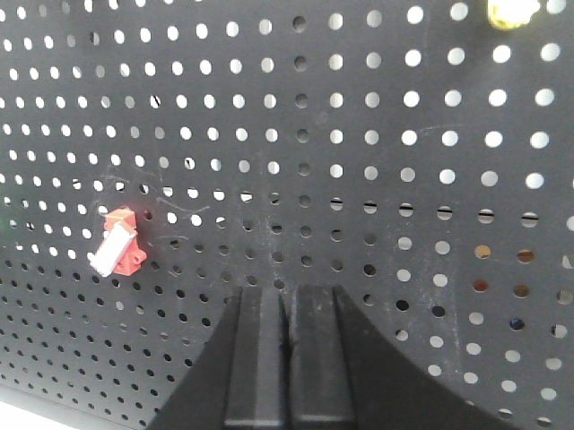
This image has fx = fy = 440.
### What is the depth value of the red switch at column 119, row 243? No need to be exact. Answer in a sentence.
In camera coordinates, the red switch at column 119, row 243 has a depth of 25 cm.

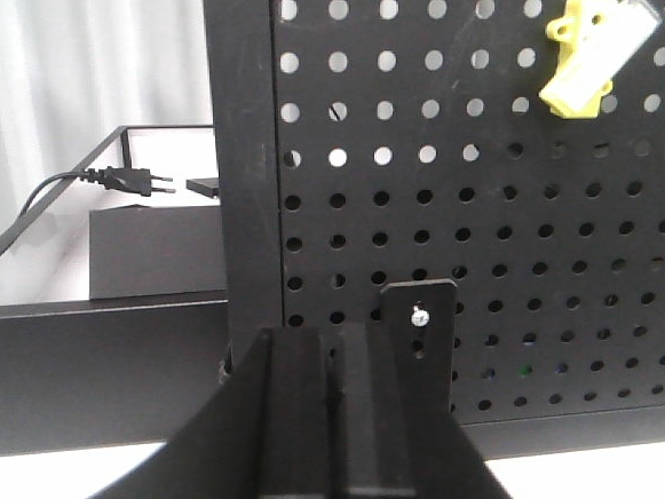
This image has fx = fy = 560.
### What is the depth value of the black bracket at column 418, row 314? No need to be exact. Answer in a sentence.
In camera coordinates, the black bracket at column 418, row 314 has a depth of 22 cm.

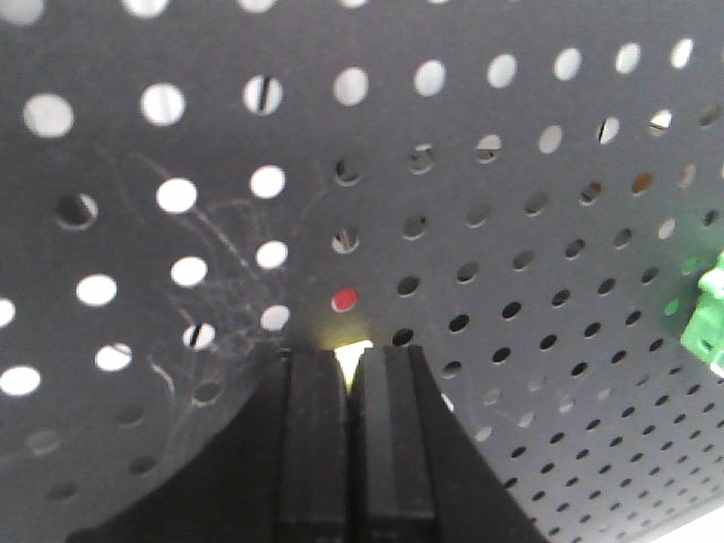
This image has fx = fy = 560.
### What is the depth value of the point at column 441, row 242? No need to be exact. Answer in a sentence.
In camera coordinates, the point at column 441, row 242 has a depth of 12 cm.

